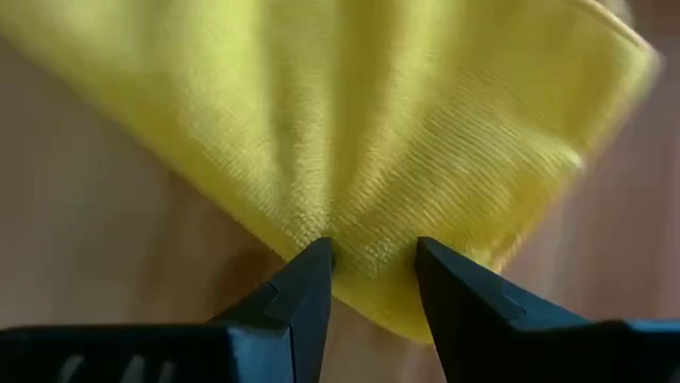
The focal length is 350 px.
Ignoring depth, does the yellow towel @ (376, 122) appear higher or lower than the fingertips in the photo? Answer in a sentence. The yellow towel @ (376, 122) is higher in the photo.
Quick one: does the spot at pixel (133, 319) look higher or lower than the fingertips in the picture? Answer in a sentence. In the picture, the spot at pixel (133, 319) appears lower than the fingertips.
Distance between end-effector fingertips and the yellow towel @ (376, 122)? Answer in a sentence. The separation between the fingertips and the yellow towel @ (376, 122) measures 4.3 cm.
